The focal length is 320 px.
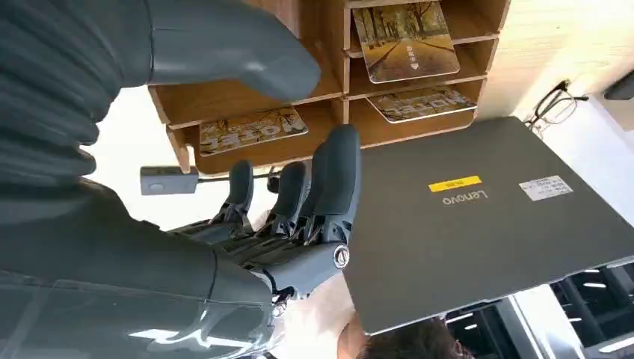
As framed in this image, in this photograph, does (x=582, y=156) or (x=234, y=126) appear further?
(x=582, y=156)

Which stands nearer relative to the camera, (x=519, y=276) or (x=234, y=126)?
(x=234, y=126)

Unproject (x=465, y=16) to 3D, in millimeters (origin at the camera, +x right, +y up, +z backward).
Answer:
(98, 110, -213)

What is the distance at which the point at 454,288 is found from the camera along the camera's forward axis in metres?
0.332

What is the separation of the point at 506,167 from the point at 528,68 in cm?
13.7

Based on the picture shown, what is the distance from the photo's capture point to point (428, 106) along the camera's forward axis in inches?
7.43

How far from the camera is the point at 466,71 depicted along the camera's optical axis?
0.217 meters

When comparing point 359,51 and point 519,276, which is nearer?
point 359,51

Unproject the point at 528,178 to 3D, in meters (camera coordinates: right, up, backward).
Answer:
(0.288, 0.005, -0.439)

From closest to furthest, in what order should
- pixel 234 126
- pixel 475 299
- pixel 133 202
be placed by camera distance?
1. pixel 234 126
2. pixel 475 299
3. pixel 133 202

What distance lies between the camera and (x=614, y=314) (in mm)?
4479

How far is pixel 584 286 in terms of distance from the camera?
4700 millimetres

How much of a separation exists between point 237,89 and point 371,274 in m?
0.236

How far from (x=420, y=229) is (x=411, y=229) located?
0.034ft

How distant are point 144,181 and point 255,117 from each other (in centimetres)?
30.0

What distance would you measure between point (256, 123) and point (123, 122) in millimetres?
224

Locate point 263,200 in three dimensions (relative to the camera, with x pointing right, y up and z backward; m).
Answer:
(-0.096, -0.032, -0.576)

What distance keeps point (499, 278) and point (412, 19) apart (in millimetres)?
285

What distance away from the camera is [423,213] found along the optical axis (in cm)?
39.4

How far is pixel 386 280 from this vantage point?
336mm

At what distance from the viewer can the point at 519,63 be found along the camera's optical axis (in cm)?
42.1

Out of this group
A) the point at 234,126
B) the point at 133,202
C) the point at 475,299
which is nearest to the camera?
the point at 234,126

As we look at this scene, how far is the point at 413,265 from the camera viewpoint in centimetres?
34.8
